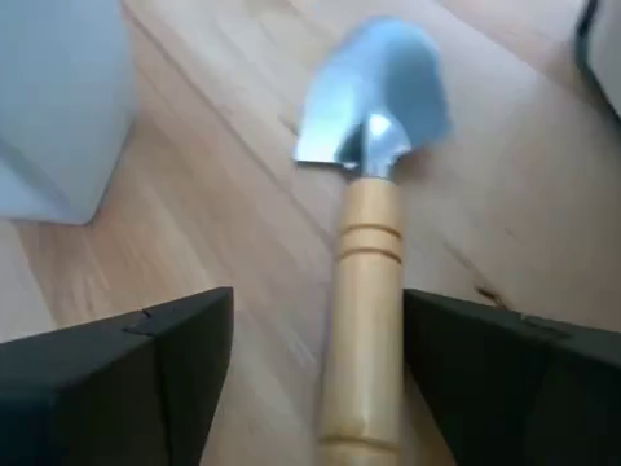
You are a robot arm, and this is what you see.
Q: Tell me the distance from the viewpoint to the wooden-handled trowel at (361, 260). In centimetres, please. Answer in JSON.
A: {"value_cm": 9.8}
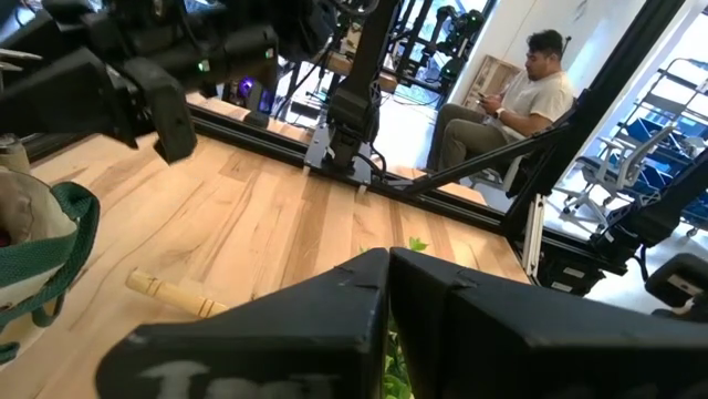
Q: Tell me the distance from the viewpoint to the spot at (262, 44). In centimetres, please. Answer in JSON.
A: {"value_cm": 29.2}
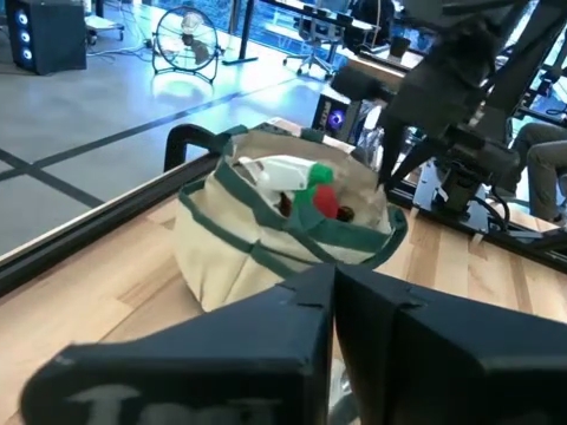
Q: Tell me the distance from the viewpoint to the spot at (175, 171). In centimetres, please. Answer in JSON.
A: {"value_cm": 55.2}
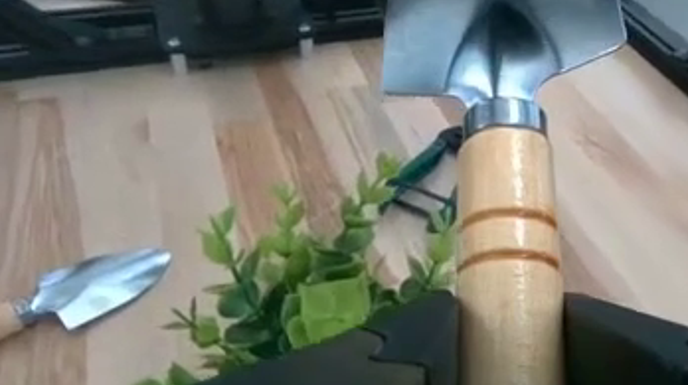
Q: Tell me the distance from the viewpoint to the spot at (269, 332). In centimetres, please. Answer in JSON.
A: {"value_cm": 20.0}
